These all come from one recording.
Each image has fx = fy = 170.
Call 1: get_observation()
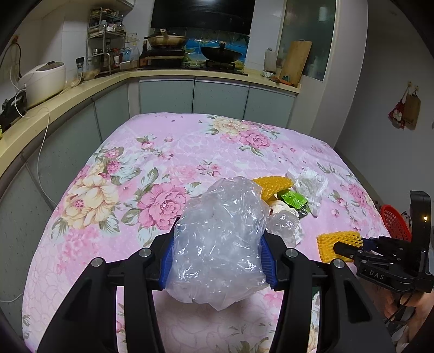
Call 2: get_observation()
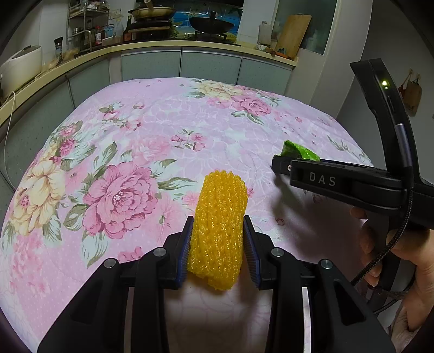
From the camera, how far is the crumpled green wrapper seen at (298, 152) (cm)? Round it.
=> ~15 centimetres
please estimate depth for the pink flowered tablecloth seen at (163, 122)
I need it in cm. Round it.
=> ~21 centimetres
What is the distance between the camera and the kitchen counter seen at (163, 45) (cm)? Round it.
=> ~67 centimetres
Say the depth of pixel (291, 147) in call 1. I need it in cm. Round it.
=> ~39 centimetres
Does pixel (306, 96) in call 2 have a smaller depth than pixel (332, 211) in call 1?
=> no
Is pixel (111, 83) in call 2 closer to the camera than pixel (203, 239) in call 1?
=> no
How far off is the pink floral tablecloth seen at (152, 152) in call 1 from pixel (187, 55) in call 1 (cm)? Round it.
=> ~140 centimetres
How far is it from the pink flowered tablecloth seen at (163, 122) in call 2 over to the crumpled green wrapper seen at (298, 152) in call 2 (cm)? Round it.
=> ~17 centimetres
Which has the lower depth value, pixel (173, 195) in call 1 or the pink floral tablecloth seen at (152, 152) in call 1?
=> pixel (173, 195) in call 1
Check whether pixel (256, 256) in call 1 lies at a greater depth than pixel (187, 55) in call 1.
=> no
